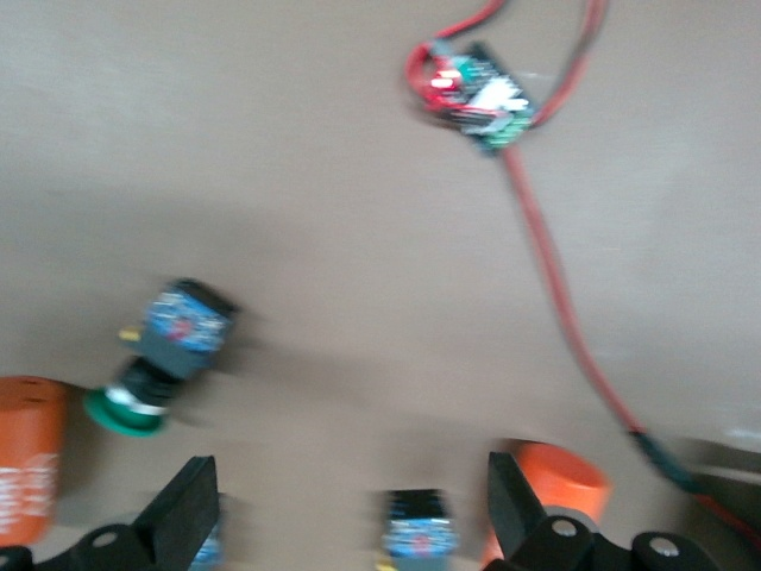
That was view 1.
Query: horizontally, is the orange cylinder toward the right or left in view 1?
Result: Left
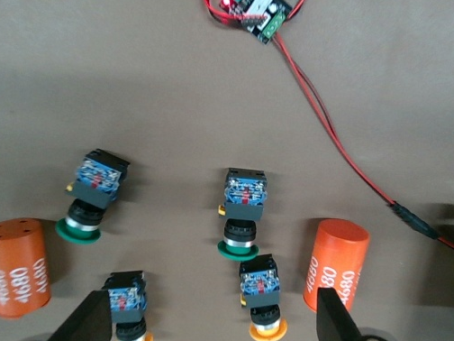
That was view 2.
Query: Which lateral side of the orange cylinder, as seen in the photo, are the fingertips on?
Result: Right
